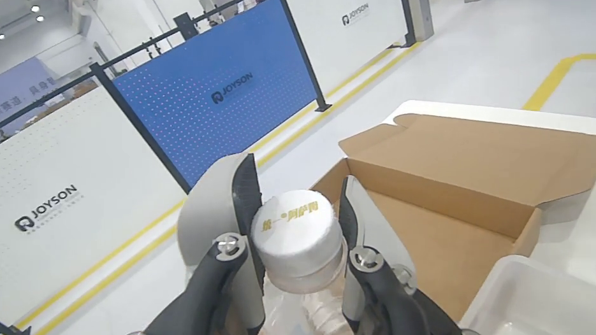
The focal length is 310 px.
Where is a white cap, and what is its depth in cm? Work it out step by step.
Location: (295, 230)
Edge pixels: (281, 195), (318, 289)
Apparent span = √((318 - 281)² + (289 - 195)²) = 101 px
Real span ≈ 4.0 cm
Distance from the camera = focal length × real span / apparent span = 310 × 4.0 / 101 = 12.3 cm
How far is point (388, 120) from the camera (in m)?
0.740
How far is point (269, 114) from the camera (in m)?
2.683
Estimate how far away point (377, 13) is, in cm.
307.3
